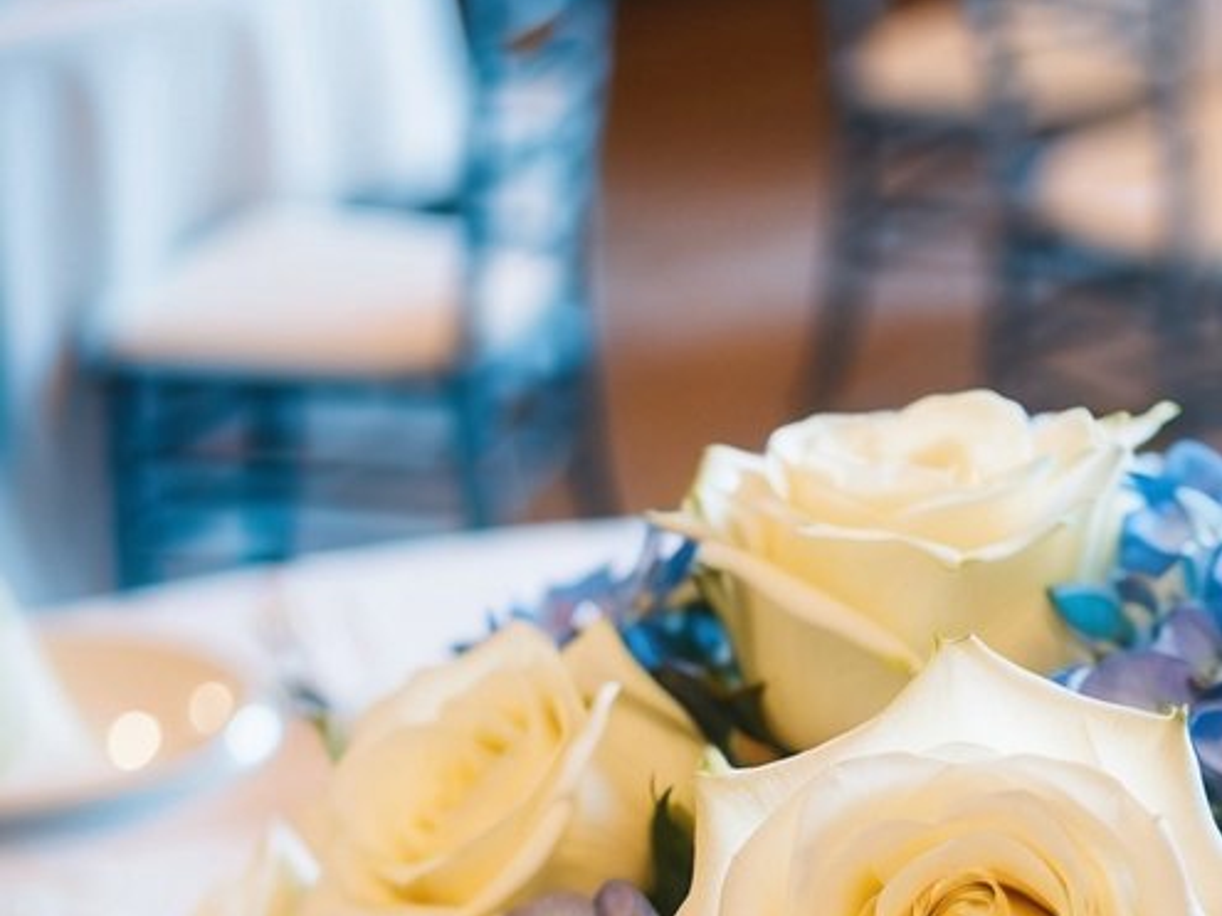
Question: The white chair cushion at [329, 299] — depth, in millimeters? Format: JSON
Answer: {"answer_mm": 3448}

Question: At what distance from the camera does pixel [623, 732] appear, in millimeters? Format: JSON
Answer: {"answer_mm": 1525}

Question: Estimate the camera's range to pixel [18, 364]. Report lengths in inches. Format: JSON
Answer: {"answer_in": 129}

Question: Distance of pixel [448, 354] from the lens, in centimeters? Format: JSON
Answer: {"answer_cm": 340}

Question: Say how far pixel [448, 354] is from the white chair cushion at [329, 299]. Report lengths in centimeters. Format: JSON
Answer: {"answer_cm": 12}

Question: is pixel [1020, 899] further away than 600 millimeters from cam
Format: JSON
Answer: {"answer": true}

